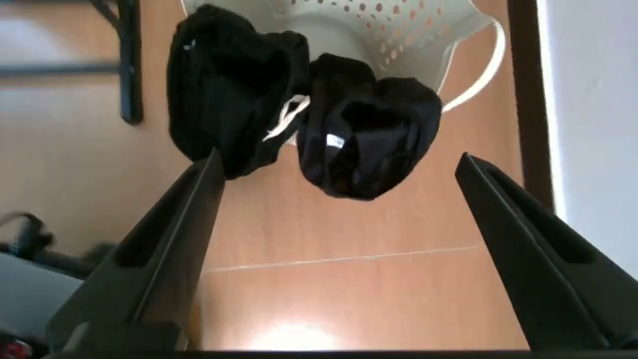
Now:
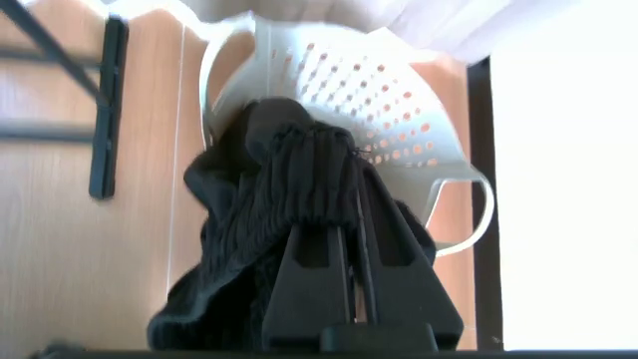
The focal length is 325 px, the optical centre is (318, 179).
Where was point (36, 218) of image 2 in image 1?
[82, 143]
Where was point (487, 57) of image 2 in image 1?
out of view
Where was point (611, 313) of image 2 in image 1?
out of view
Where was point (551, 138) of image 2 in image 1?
out of view
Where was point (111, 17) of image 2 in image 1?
out of view
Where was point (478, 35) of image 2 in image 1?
out of view
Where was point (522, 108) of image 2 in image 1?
out of view
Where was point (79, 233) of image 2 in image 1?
[118, 154]
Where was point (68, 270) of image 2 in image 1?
[112, 187]
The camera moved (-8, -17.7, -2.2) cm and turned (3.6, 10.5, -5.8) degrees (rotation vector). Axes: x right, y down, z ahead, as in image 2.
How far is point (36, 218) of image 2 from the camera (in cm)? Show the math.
Match in image 1: (82, 143)
Lens distortion: small
Without the rotation = (82, 143) rotated by (-3.6, -10.5, 5.8) degrees = (-17, 128)
Disparity in y = 128 - 218 = -90 px
Pixels from centre = 128 - 179 = -51 px
Depth = (focal length × move down - pixels from centre × move ahead) / disparity = (325 × (-17.7) - (-51) × (-2.2)) / (-90) = (-5752.5 - 112.2) / (-90) = -5864.7 / (-90) = 65.2 cm
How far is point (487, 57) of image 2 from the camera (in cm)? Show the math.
Match in image 1: out of view, so can't triangulate
Estimated depth ≈ 95.2 cm
